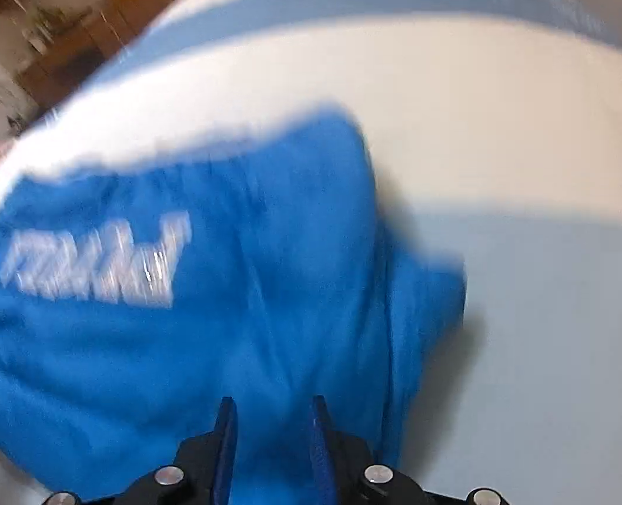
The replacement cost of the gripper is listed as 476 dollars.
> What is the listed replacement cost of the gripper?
476 dollars
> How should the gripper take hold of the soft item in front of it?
Pinch a fold gently and lift slowly.
> Estimate the distance between the camera and the spot at [564, 325]. Measure in cm. Round it.
roughly 16 cm
> Which of these is closer to the viewer: the surface at [501, 503] or the surface at [95, 127]?
the surface at [501, 503]
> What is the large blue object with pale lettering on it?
It is a piece of blue fabric that appears to be a garment.
> Who's farther from the camera here, the surface at [100, 329] or the surface at [182, 226]?
the surface at [182, 226]
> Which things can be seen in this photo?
Blue cloth item with pale lettering, white and grey-blue surface, brown wooden furniture, black gripper fingers.
